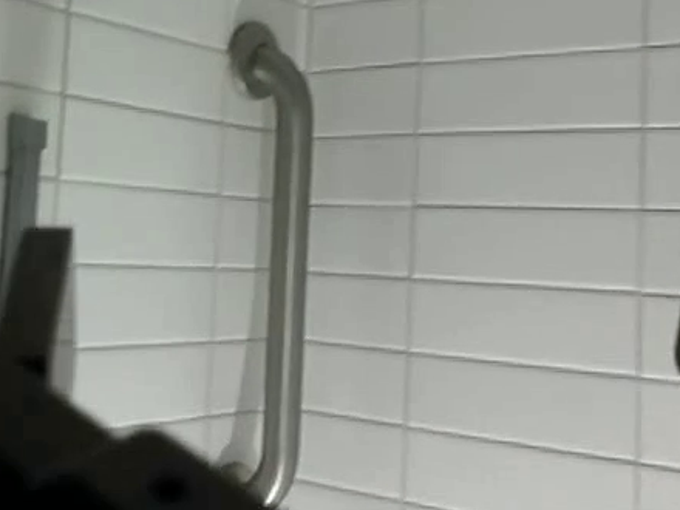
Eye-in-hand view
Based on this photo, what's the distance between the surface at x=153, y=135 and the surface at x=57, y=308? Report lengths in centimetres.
roughly 94.3 cm
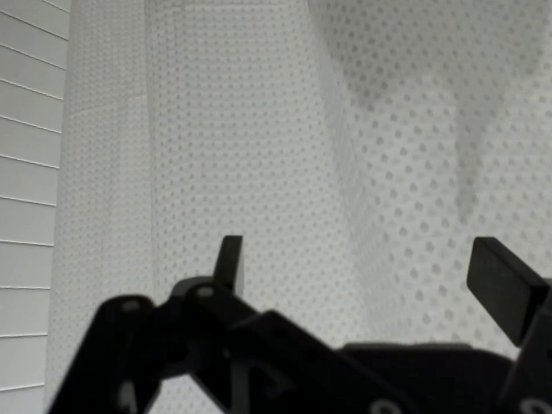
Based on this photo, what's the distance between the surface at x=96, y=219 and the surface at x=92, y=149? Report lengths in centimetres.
roughly 9.9 cm
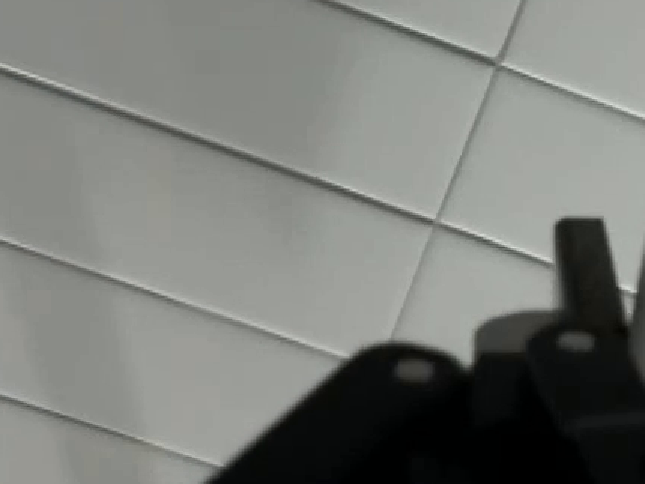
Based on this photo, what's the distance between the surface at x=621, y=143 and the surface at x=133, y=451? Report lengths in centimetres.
roughly 25.4 cm
